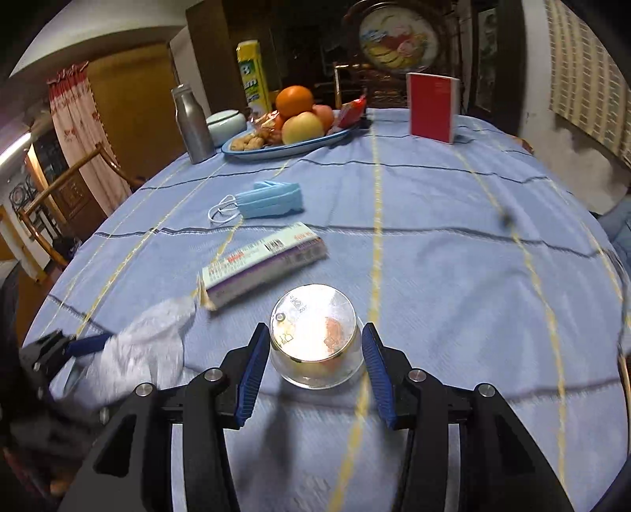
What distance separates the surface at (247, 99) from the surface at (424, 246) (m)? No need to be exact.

0.65 m

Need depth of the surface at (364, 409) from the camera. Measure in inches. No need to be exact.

5 in

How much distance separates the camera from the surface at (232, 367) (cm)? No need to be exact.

8 cm

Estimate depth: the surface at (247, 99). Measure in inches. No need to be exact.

22 in

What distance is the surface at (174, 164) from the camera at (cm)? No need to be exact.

54 cm

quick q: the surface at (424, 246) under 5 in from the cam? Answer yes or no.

no

